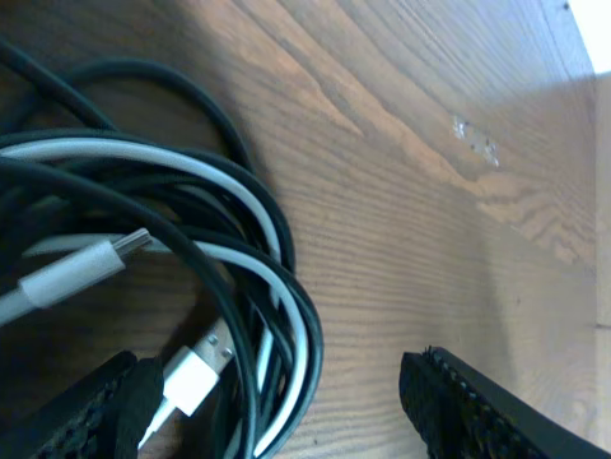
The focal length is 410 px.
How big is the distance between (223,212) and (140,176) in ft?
0.082

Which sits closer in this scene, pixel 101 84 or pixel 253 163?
pixel 101 84

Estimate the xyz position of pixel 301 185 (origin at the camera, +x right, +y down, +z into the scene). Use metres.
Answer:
(-0.002, -0.017, 0.159)

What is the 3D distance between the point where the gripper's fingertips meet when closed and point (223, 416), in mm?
37

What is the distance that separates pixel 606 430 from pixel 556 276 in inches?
12.33

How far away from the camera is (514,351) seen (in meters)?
0.353

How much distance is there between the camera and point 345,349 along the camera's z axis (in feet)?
0.584

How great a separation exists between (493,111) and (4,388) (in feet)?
1.125

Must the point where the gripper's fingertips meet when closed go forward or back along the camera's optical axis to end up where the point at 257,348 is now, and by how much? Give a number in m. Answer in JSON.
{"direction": "forward", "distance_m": 0.024}

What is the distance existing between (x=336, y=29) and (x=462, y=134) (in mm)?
138

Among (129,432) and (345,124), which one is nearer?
(129,432)

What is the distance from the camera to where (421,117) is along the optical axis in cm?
23.5

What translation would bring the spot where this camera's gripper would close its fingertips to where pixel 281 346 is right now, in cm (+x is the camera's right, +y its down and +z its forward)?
(0.0, -0.1, 2.2)

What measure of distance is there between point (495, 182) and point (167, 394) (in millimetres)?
296

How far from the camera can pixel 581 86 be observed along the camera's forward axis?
0.608m

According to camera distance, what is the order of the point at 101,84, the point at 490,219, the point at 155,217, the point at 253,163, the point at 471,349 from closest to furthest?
1. the point at 155,217
2. the point at 101,84
3. the point at 253,163
4. the point at 471,349
5. the point at 490,219

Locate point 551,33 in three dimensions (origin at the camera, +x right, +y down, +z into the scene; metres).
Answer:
(0.278, -0.221, 0.482)

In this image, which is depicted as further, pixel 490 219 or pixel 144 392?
pixel 490 219

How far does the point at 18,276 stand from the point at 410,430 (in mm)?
201

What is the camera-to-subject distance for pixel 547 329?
0.436 metres

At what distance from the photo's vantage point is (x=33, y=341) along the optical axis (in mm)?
90

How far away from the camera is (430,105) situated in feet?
0.801

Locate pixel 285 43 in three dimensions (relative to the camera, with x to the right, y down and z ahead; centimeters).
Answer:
(-0.8, -6.9, 15.4)

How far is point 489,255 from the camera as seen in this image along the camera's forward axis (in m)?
0.312

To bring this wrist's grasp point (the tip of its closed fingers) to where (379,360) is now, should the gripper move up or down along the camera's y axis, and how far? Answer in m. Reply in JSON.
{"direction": "down", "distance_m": 0.028}

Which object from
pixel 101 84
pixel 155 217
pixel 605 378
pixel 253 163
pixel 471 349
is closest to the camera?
pixel 155 217

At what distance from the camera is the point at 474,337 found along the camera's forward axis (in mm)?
287
